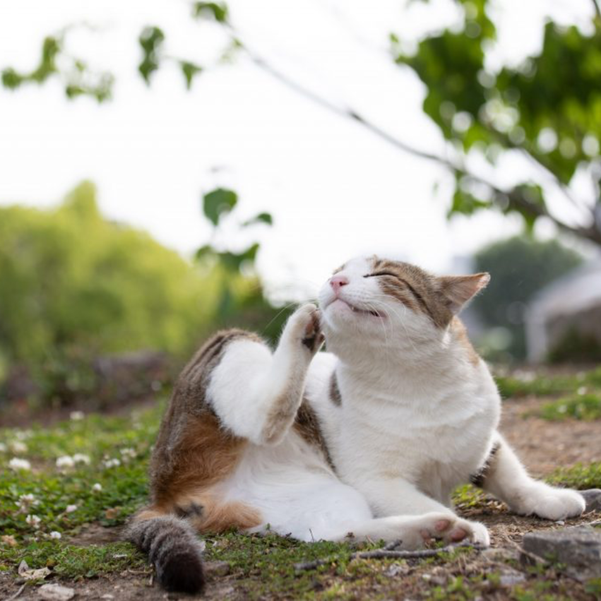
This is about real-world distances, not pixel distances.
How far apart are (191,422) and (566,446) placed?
2870 mm

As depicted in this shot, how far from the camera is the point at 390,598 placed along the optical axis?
2.44 m

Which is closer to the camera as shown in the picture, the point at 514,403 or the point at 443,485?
the point at 443,485

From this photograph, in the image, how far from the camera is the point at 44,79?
5.97 metres

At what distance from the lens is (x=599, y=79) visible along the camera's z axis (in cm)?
511

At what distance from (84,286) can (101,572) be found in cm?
3654

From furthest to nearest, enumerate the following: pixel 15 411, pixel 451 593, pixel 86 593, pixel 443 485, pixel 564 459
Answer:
pixel 15 411 > pixel 564 459 > pixel 443 485 > pixel 86 593 > pixel 451 593

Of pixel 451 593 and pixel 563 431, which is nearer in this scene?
pixel 451 593

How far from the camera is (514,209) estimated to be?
20.8ft

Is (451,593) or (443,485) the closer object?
(451,593)

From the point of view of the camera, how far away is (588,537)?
2.46m

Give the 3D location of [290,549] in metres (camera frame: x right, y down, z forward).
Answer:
(-0.04, 0.93, 2.98)

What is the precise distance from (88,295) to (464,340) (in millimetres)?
36169

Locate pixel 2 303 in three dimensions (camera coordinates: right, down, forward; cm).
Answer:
(-1424, 17, 3834)

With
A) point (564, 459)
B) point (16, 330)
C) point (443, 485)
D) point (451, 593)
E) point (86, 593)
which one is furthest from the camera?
point (16, 330)

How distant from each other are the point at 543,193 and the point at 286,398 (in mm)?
3373

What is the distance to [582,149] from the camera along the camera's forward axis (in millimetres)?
6531

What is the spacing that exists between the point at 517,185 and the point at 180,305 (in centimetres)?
3714

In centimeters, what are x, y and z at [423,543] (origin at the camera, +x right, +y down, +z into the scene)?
(44, 87, 287)

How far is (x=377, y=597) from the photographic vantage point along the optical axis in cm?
245

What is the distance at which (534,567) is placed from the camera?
246 cm

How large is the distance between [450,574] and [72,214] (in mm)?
40651

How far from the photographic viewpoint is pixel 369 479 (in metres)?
3.26
